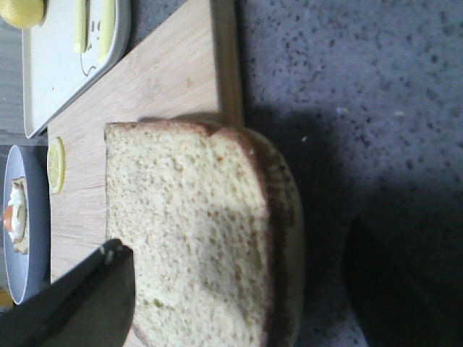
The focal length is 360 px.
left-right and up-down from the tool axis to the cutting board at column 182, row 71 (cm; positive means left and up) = 2.9, 5.1
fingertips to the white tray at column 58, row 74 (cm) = 40.6
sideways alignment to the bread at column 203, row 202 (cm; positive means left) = 1.4
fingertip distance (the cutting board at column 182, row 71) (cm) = 11.3
